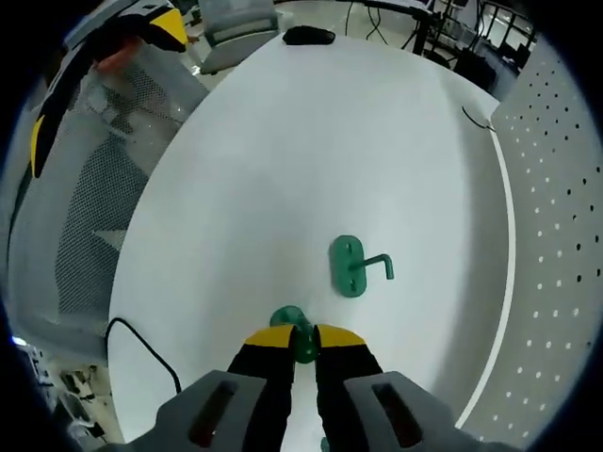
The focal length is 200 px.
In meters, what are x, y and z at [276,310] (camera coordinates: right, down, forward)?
(-0.020, 0.056, 0.136)

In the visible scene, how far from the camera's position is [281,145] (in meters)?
0.174

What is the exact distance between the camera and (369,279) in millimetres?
138

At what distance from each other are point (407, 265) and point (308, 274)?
77 millimetres

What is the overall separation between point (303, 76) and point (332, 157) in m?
0.151

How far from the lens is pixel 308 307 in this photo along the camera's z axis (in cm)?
13.5

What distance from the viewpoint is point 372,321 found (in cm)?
12.9

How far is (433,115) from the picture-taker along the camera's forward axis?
0.181m

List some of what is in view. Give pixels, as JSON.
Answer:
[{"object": "mounting plate", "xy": [564, 235]}, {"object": "grey mesh chair", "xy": [75, 217]}]

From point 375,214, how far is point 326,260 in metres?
0.054

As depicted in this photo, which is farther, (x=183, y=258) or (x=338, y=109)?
(x=338, y=109)

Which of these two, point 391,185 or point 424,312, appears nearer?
point 424,312

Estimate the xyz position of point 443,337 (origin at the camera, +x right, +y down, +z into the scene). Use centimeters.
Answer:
(11.5, 8.7, 11.9)

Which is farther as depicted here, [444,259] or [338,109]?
[338,109]

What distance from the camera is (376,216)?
0.150 metres

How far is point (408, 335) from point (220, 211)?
0.602 ft

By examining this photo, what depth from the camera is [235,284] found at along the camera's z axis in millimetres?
142

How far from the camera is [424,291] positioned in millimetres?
132
